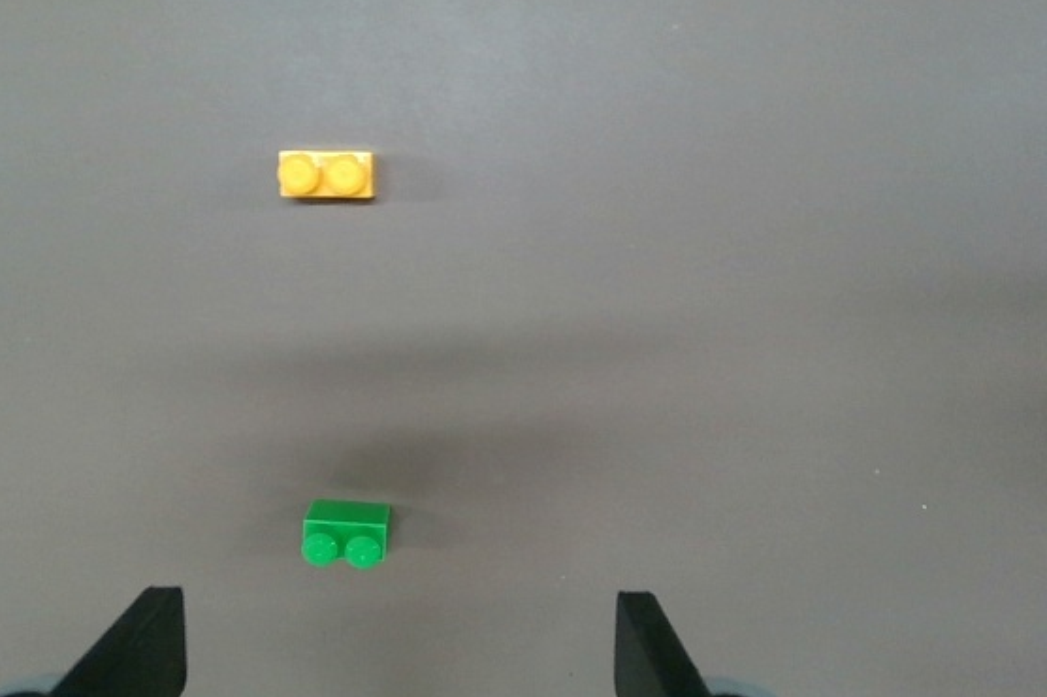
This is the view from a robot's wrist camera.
(1) Could you work out how the yellow block at pixel (307, 172) must move to reach the green brick at pixel (351, 530), in terms of the camera's left/right, up/down and forward/back?
Solution: Right 21 millimeters; down 256 millimeters; forward 57 millimeters.
(2) Quick check: is the green brick at pixel (351, 530) less than 26 millimeters wide?
Solution: No.
